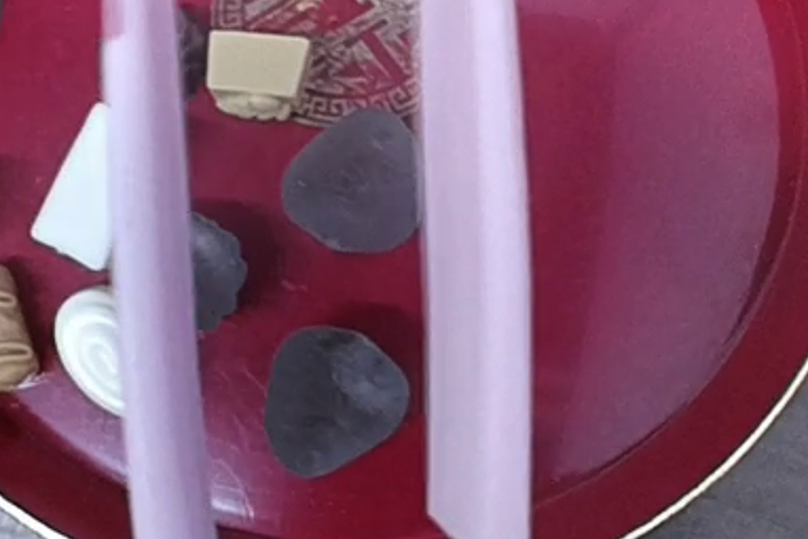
Is there more horizontal room between the red plate at (699, 72) and the left edge of the photo than between it and the right edge?
yes

Is the red plate at (699, 72) more or less of a hazard to an arm working on the right side of the view than to one on the left?
more

